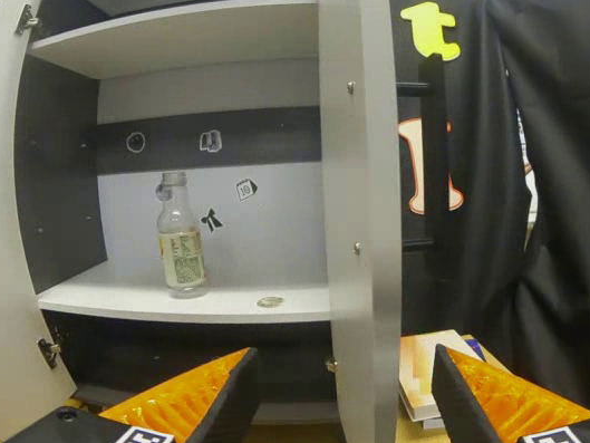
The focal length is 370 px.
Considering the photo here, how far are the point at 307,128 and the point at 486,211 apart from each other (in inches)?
26.64

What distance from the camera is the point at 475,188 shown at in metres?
0.953

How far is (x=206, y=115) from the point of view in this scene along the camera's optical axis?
23.77 inches

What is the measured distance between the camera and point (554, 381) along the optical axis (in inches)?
28.39

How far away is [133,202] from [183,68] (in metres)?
0.298

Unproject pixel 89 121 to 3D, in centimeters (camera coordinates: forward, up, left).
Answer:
(58.6, 21.1, 41.1)

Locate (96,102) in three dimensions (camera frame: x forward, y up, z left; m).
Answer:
(0.597, 0.260, 0.411)

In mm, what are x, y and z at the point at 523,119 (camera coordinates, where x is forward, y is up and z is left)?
(898, 361, -708)

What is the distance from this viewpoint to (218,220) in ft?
2.022

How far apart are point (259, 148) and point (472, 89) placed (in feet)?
2.614

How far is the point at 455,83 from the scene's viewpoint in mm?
954

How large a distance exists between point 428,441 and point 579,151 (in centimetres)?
83.6

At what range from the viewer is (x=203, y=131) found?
0.606 metres

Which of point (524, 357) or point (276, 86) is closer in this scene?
point (276, 86)

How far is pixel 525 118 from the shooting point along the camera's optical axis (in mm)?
886

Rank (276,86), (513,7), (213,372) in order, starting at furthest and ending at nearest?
(513,7)
(276,86)
(213,372)

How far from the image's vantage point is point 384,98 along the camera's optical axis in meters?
0.130

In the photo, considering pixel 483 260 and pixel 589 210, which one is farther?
pixel 483 260

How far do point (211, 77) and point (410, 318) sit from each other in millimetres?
850

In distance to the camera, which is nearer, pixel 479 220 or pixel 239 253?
pixel 239 253

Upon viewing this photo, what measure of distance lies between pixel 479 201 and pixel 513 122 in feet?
1.105

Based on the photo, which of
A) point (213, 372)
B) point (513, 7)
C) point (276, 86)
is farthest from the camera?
point (513, 7)

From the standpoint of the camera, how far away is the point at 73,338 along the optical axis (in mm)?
506
